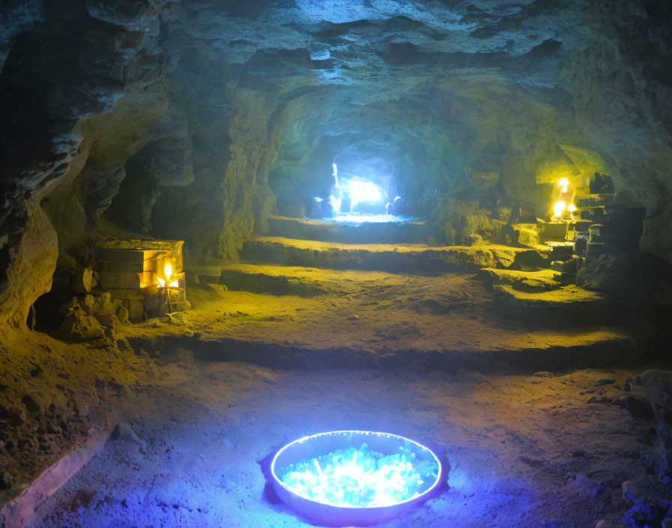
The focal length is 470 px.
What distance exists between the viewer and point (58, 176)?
14.8 ft

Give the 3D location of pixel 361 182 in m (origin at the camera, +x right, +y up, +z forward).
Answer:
(1.59, 4.99, 28.77)

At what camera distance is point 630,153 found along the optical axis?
5.88 metres

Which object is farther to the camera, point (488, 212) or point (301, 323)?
point (488, 212)

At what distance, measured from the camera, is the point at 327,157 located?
1772 cm

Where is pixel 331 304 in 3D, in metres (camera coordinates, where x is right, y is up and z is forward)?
(-0.07, -0.69, 8.11)

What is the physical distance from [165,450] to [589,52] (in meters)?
6.55

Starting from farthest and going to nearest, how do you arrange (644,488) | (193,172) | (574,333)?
(193,172)
(574,333)
(644,488)

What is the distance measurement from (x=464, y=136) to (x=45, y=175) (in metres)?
10.1

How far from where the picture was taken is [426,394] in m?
5.38

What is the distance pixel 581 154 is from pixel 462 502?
8665 mm

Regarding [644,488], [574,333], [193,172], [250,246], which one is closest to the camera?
[644,488]

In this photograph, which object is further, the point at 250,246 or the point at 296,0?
the point at 250,246

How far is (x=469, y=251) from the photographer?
9.62 m

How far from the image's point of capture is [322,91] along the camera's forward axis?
11.0m

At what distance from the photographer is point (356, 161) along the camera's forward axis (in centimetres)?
2239

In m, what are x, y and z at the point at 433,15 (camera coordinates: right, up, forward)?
(1.18, 3.02, 5.70)

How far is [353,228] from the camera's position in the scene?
12.1 m

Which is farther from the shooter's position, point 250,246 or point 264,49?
point 250,246

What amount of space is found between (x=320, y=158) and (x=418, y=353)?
495 inches

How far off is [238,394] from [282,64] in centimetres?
573

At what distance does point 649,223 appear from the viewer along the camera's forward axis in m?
6.17

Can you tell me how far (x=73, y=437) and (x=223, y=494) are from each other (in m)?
1.30
